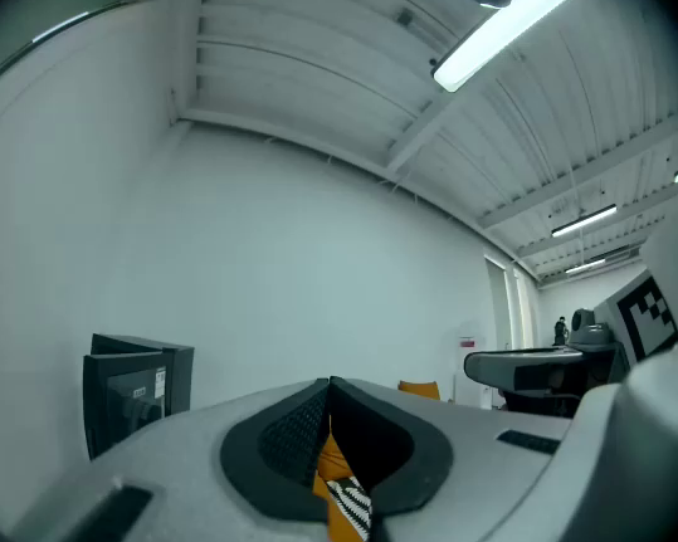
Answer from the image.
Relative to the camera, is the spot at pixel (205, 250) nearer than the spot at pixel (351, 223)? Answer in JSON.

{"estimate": true}

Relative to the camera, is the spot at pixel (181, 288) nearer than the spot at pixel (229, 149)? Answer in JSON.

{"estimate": true}

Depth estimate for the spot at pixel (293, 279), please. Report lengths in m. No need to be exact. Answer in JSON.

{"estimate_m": 1.18}

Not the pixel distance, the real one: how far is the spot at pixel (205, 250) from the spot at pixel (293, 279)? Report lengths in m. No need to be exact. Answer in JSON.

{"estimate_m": 0.57}

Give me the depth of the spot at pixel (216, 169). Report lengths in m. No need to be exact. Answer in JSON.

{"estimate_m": 1.13}

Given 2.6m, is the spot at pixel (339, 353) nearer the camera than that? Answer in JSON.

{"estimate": true}

